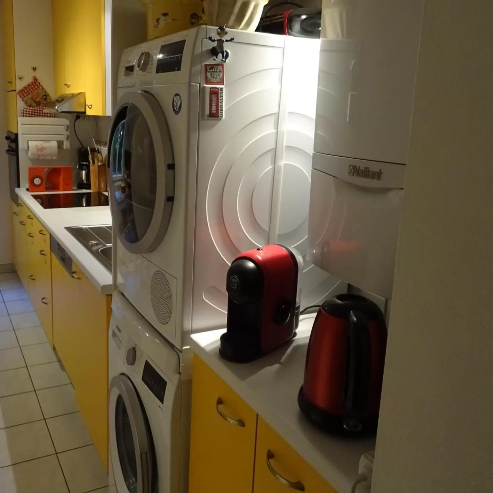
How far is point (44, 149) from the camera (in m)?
3.576
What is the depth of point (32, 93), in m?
3.688
